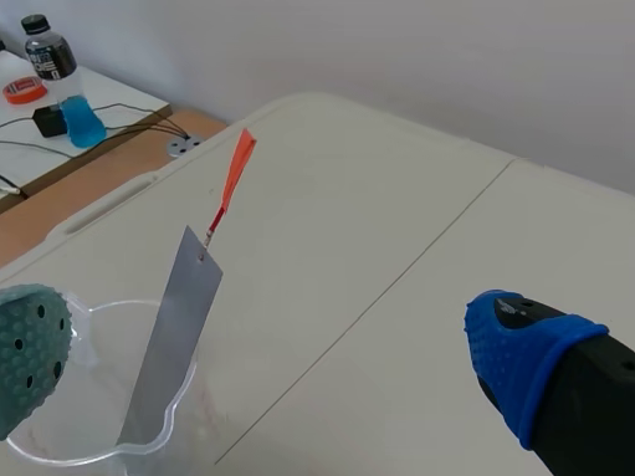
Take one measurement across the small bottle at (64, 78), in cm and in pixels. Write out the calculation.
Physical span ≈ 6.1 cm
Edges: (47, 87), (77, 72)
Apparent span = sqrt((77 - 47)^2 + (87 - 72)^2) = 34 px
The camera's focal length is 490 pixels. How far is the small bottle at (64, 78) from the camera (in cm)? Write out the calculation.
Depth = focal length * physical span / apparent span = 490 * 6.1 / 34 = 87.9 cm
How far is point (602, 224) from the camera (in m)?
0.385
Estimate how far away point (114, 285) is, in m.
0.388
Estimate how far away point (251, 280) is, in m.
0.382
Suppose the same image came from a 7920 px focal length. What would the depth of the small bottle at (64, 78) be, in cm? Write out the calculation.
Depth = focal length * physical span / apparent span = 7920 * 6.1 / 34 = 1420.9 cm
